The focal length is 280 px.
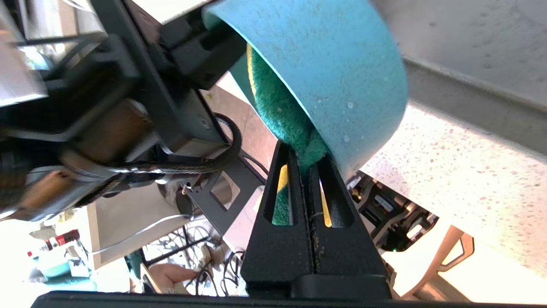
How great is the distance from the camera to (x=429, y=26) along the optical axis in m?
0.45

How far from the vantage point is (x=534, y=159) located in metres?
0.24

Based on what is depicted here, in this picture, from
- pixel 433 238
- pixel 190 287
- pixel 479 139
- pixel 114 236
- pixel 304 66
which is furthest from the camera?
pixel 190 287

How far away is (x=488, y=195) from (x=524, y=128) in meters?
0.09

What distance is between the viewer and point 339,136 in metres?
0.10

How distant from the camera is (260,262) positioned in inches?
2.84

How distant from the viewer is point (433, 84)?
416mm

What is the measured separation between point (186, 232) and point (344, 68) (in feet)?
8.04

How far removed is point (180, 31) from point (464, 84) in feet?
1.42

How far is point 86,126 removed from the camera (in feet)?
0.47

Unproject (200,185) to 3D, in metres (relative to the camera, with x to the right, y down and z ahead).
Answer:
(-0.148, 0.062, 0.557)

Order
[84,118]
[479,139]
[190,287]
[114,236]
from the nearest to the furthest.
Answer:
1. [84,118]
2. [479,139]
3. [114,236]
4. [190,287]

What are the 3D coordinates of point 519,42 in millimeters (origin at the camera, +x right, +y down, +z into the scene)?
(358, -162, 394)

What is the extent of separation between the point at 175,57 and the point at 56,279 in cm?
403.2

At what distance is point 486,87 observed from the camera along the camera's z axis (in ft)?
1.32

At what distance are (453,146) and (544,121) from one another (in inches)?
5.80

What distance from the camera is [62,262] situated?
298.8 centimetres

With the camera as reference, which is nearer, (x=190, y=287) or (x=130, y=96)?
(x=130, y=96)

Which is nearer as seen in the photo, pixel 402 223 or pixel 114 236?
pixel 402 223

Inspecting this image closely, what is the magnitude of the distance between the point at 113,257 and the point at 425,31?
5.572 ft

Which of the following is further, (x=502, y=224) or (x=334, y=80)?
(x=502, y=224)

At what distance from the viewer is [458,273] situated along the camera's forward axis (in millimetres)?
985

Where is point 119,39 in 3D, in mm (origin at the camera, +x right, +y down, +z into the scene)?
(-80, -60, 143)
